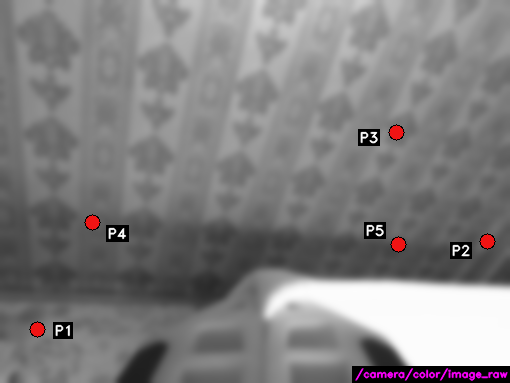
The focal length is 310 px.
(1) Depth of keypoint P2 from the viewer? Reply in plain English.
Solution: Keypoint P2 has a depth from the camera of 0.792 m.
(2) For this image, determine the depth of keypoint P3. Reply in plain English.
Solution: From the viewpoint of this photo, keypoint P3 is 0.571 m away.
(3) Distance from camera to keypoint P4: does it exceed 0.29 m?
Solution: Yes.
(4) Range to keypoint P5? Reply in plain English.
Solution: The distance between the camera and keypoint P5 comes out to 0.726 m.
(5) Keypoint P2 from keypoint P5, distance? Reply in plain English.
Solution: Measured in 3D, the distance from keypoint P2 to keypoint P5 is 0.271 m.
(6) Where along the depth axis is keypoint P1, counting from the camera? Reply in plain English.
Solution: From the lens, keypoint P1 is about 0.500 m away.
